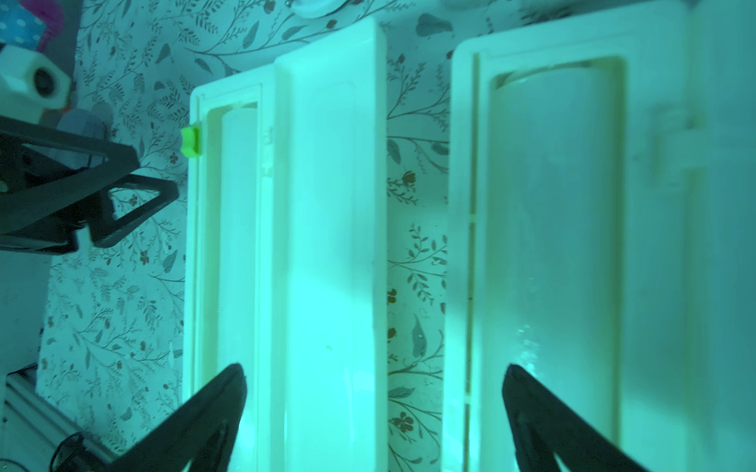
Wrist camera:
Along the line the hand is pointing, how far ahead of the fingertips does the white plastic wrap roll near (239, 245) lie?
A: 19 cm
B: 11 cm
B: 11 cm
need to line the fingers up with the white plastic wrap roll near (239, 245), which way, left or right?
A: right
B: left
B: left
